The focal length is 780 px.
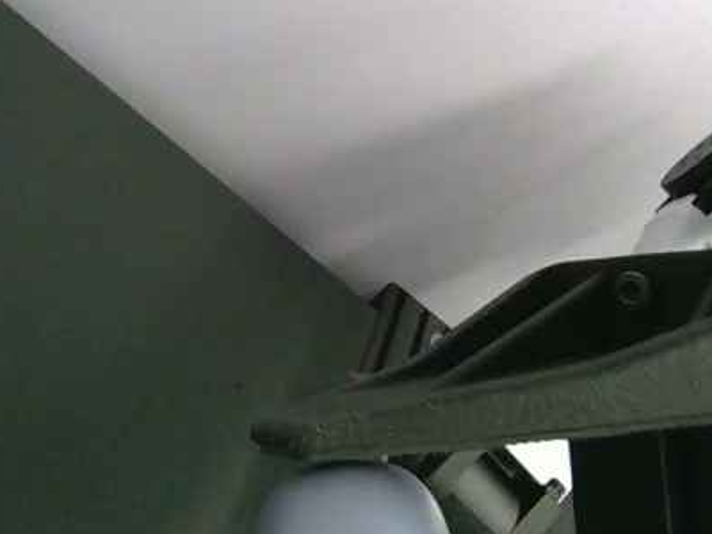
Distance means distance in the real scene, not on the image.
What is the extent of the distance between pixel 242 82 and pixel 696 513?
1.998ft

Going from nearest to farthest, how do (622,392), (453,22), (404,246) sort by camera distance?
(622,392), (453,22), (404,246)

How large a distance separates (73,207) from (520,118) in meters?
0.36

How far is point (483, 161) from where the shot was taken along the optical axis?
2.203 feet

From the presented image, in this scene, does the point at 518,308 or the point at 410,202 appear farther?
the point at 410,202

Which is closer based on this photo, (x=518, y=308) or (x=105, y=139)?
(x=518, y=308)

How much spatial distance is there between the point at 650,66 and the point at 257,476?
427 mm

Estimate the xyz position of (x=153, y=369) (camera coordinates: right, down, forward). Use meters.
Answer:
(-0.133, 0.067, 0.515)

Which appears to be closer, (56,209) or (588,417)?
(588,417)

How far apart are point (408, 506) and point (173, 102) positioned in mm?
659

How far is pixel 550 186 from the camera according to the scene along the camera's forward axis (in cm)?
67.1

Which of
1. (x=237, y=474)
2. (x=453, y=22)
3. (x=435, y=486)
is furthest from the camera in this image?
(x=453, y=22)

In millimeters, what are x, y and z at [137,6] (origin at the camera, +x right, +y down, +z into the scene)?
(-191, -229, 666)

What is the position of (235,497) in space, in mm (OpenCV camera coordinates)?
(-75, 144, 493)

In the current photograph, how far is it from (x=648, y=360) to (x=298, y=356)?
0.53m

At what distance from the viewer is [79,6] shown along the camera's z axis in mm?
677

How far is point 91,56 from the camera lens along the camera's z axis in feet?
2.29

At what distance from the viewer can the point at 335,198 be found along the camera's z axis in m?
0.72

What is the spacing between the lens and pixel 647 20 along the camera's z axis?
23.06 inches

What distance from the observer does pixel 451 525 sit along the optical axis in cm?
40.9

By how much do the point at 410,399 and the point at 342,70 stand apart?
1.886 feet

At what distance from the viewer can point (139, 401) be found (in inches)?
19.34

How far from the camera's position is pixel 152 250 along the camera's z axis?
0.58 m
